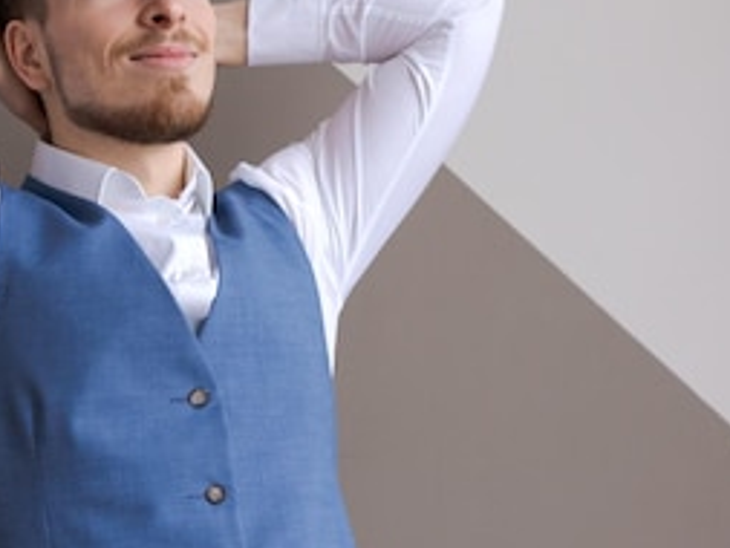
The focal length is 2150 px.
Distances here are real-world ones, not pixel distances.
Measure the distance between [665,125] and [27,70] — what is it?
0.88m

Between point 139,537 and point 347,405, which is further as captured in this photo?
point 347,405

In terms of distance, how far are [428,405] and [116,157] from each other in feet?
2.08

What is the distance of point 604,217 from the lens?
2806 millimetres

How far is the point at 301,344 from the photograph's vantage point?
224cm

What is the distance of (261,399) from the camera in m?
2.17

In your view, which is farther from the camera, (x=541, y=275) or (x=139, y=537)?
(x=541, y=275)

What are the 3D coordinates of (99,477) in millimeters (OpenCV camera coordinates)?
(-255, 195, 2068)

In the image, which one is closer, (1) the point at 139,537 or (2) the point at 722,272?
(1) the point at 139,537

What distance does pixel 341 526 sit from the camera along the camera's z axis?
2242mm

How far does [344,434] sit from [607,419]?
34 cm

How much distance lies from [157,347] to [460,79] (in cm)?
61

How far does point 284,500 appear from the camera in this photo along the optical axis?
2152 millimetres

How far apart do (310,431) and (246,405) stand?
9cm

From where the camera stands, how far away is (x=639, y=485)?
2816 mm

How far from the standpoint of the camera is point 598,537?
281 centimetres

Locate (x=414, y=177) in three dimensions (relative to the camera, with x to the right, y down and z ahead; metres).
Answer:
(0.06, -0.11, 2.50)

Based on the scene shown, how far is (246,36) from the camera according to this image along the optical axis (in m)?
2.51

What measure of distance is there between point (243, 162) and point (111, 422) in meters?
0.63

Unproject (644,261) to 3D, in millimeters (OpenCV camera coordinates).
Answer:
(363, -17, 2813)

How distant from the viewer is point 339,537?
2223 mm
